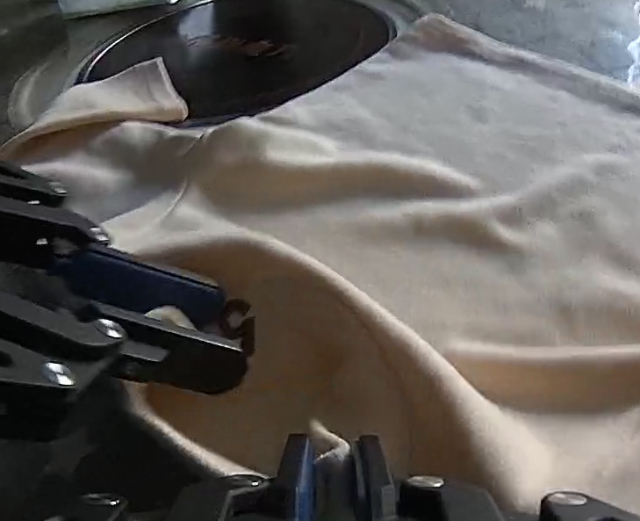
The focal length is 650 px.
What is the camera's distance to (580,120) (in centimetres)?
33.1

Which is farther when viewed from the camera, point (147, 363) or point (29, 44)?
point (29, 44)

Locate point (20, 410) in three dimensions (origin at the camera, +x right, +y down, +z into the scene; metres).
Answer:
(-0.069, 0.034, 0.136)

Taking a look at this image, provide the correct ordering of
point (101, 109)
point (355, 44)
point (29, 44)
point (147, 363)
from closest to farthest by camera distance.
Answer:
point (147, 363), point (101, 109), point (355, 44), point (29, 44)

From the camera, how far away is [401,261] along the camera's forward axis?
0.26 m

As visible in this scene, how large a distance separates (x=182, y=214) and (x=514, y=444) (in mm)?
185

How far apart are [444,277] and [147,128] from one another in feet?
0.65

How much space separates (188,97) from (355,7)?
171 millimetres

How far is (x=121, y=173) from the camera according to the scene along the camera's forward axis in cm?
33.4

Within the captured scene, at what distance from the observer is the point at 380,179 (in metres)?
0.30

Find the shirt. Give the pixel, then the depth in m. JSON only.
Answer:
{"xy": [461, 213], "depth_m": 0.280}

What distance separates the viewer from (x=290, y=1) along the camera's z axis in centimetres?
51.7

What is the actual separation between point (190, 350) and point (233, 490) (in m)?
0.10

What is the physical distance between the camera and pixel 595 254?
252 millimetres

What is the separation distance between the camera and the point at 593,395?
0.20 meters

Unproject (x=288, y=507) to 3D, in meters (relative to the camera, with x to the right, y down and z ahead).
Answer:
(-0.005, 0.038, 0.096)

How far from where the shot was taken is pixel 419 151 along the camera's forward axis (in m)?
0.32

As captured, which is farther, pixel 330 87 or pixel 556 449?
pixel 330 87
